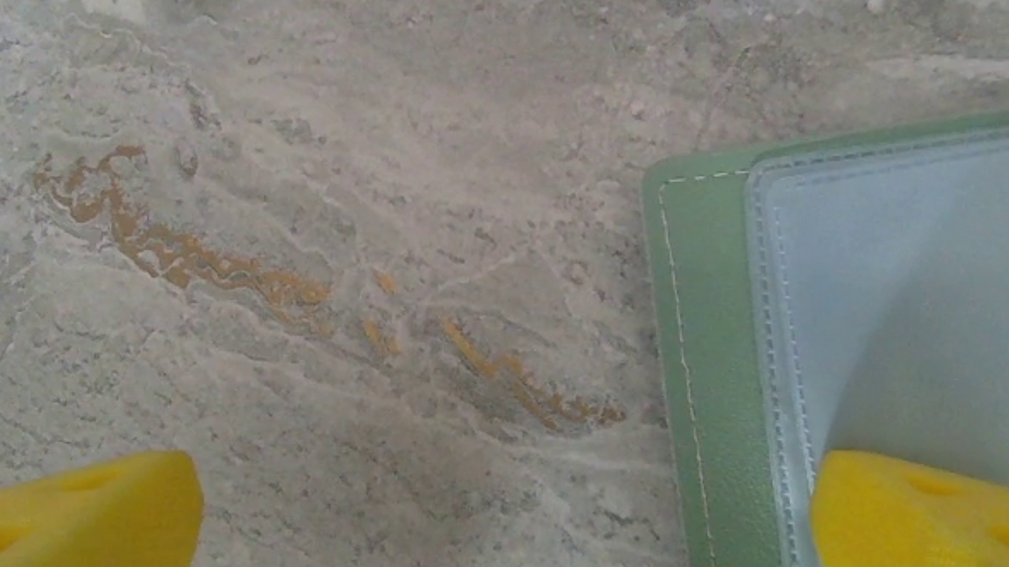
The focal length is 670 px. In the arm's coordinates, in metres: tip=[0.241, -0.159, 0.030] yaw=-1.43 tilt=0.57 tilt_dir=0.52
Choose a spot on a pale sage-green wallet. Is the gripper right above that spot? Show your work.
Pale sage-green wallet: at (843, 280)
Going straight down, the gripper lands at: (530, 459)
Gap right in the picture ≈ 0.046 m
Gap up in the picture ≈ 0.029 m
Picture right, in the arm's axes = (cos(yaw), sin(yaw)) = (cos(-1.43), sin(-1.43)) = (0.140, -0.990)
Picture up, in the arm's axes = (-sin(yaw), cos(yaw)) = (0.990, 0.140)
Move = gap right · picture right + gap up · picture up = 0.046 · (0.140, -0.990) + 0.029 · (0.990, 0.140) = (0.035, -0.041) m
Goal = tip + move = (0.241, -0.159) + (0.035, -0.041) = (0.276, -0.200) m
Length of the move = √(0.035² + (-0.041)²) = 0.054 m
Lined up (within 0.02 m)? 0.054 ≥ 0.02, so no
